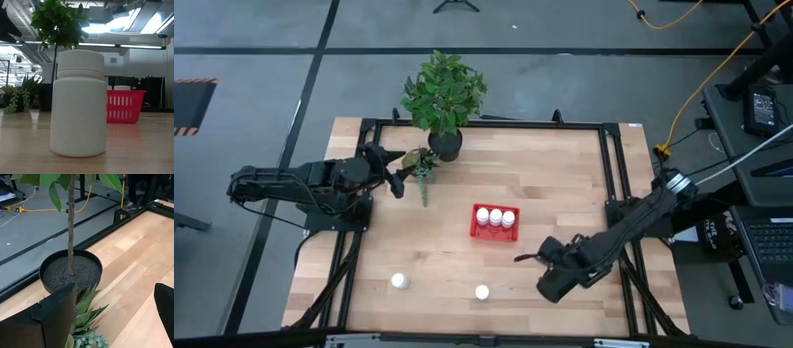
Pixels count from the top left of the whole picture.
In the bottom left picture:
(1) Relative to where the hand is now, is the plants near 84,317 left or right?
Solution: left
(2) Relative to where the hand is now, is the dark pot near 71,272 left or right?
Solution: left
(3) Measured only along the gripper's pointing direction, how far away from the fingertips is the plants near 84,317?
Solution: 9.3 centimetres
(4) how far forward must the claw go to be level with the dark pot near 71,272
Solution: 18.6 centimetres
